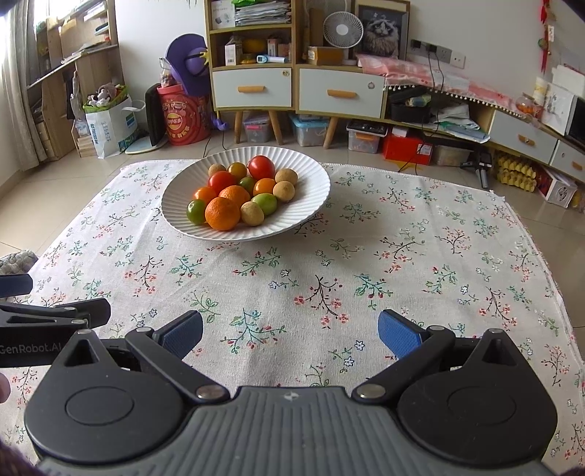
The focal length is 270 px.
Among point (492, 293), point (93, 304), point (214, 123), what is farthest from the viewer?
point (214, 123)

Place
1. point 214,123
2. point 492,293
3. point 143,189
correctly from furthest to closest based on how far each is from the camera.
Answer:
point 214,123 → point 143,189 → point 492,293

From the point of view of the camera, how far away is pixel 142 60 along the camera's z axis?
1146mm

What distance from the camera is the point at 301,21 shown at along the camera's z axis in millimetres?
837

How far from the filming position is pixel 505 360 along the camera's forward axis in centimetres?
6.2

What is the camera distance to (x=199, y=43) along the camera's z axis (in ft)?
3.256

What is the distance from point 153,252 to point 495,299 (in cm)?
39.6

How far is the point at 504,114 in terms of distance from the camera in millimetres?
819

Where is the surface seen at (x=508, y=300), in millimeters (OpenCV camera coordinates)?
(244, 58, 228)

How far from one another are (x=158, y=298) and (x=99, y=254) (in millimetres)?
131

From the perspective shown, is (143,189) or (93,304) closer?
(93,304)

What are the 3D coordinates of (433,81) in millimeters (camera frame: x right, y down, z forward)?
(591, -685, 849)

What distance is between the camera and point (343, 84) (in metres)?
0.949

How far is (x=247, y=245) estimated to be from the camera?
0.301 metres

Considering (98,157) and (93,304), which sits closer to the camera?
(93,304)

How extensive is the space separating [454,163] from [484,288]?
113.2 centimetres

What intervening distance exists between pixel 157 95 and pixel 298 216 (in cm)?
129.5

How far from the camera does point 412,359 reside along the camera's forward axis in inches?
2.67

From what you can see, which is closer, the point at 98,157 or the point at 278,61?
the point at 278,61

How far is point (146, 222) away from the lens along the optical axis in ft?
1.087

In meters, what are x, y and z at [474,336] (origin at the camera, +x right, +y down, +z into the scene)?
(0.176, 0.084, 0.207)

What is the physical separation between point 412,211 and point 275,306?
0.772 ft

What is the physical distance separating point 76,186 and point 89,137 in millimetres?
402
